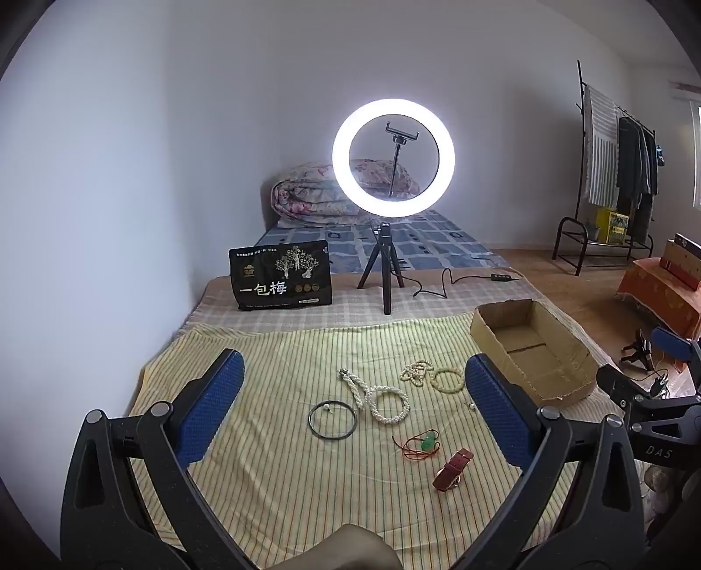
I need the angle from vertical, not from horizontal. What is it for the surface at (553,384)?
About 87 degrees.
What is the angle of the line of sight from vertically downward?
About 64 degrees.
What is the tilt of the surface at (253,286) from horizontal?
About 72 degrees.
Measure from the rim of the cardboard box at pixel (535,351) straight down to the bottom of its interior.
About 5.6 centimeters.
